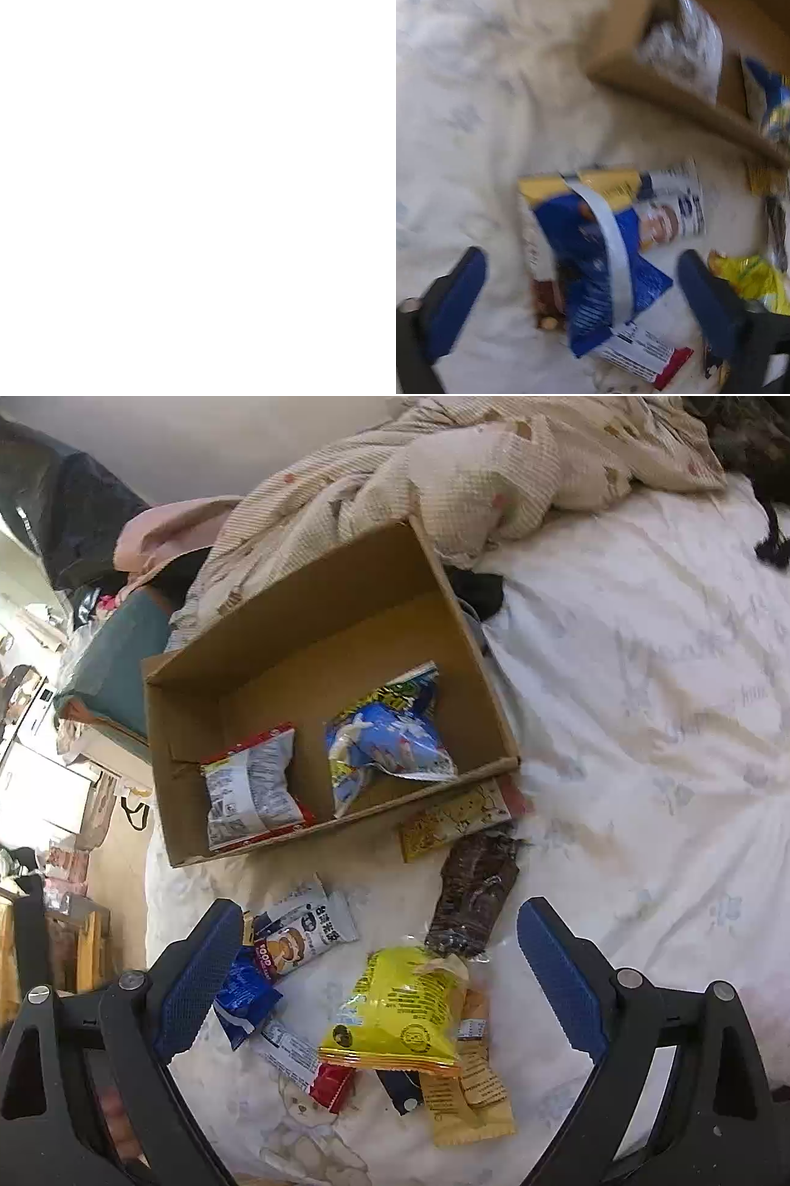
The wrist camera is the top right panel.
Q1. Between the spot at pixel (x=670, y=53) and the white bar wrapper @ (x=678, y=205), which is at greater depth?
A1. the white bar wrapper @ (x=678, y=205)

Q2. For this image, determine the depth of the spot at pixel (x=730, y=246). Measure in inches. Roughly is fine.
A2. 9 inches

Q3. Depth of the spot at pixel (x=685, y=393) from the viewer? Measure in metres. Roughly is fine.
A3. 0.18 metres

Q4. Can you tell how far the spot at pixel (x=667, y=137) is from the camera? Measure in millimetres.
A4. 208 millimetres

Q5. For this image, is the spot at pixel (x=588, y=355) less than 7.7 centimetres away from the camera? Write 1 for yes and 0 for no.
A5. 0

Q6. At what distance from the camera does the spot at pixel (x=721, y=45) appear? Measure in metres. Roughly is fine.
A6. 0.15 metres

